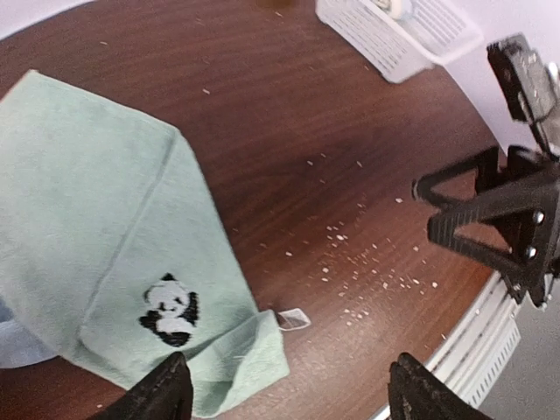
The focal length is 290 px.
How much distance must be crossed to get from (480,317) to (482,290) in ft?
0.13

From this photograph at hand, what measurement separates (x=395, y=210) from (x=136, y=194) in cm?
29.3

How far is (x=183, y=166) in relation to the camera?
27.1 centimetres

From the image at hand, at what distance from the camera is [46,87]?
25.4cm

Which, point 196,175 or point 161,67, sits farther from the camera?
point 161,67

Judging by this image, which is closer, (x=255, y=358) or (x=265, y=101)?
(x=255, y=358)

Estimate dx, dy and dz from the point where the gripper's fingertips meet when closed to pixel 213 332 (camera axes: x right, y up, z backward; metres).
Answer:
(-0.064, -0.045, -0.142)

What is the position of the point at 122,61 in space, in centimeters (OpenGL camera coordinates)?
(-21.1, 20.1, -30.1)

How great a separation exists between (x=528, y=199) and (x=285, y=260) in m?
0.22

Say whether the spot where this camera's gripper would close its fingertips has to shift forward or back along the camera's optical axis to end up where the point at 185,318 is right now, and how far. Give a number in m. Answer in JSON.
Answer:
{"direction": "forward", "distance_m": 0.140}

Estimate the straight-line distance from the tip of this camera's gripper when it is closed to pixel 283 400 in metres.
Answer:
0.19

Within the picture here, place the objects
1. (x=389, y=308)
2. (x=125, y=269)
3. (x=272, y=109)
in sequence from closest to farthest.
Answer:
1. (x=125, y=269)
2. (x=389, y=308)
3. (x=272, y=109)

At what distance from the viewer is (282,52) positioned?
0.38 metres

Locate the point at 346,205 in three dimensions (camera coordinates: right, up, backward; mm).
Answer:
(67, 15, -328)

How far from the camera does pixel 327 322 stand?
10.98 inches

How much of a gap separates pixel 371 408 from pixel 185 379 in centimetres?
25.6

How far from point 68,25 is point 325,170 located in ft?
1.46

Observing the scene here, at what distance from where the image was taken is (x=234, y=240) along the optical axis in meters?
0.28

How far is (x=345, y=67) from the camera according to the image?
1.342ft

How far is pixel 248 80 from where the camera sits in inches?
13.59

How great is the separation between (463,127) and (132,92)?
1.768 ft

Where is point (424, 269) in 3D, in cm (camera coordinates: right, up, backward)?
(17.0, -6.3, -33.5)

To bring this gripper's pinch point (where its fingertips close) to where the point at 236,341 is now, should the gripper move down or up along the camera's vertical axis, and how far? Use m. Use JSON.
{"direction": "down", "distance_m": 0.052}

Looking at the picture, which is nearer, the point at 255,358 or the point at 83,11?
the point at 255,358

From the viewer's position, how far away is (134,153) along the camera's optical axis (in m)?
0.27

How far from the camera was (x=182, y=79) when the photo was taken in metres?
0.32

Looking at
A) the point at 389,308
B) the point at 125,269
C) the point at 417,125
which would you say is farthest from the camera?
the point at 417,125
